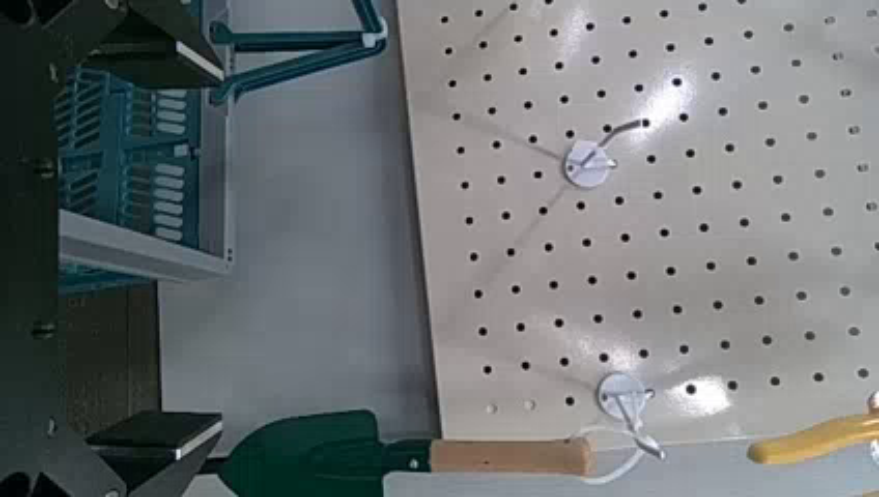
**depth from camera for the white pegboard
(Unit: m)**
around 0.339 m

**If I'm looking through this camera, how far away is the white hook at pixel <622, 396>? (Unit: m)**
around 0.325 m

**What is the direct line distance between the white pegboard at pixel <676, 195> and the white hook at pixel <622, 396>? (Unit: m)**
around 0.156 m

